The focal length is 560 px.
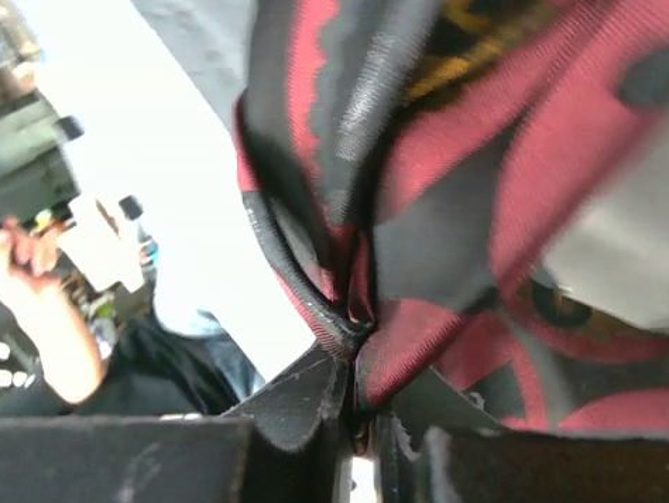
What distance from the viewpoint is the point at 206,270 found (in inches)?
24.55

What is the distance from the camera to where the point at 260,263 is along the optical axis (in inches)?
17.37

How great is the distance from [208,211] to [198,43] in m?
0.208

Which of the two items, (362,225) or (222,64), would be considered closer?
(362,225)

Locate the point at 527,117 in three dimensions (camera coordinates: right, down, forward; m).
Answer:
(0.033, -0.023, 0.093)

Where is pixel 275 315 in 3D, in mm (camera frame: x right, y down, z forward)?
(-52, 58, 504)

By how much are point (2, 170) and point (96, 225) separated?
545.0 centimetres

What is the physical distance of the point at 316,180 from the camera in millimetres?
110

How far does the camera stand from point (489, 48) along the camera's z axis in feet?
0.332

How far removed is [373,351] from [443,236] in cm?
2.4

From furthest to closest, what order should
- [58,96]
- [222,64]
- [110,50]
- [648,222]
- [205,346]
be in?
[205,346] → [58,96] → [110,50] → [222,64] → [648,222]

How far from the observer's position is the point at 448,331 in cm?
9.7

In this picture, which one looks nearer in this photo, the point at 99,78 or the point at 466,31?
the point at 466,31

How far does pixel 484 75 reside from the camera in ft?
0.329

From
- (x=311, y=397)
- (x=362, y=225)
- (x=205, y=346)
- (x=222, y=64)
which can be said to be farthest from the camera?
(x=205, y=346)

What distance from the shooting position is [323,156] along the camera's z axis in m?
0.109

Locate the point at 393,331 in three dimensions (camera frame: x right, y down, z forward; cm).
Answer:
(1.1, 1.4, 10.1)

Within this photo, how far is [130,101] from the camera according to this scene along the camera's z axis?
0.452 metres

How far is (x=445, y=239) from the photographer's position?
0.323 ft

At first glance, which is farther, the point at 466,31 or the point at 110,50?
the point at 110,50

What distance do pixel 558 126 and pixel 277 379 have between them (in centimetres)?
6.3

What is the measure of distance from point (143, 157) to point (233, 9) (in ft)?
1.078
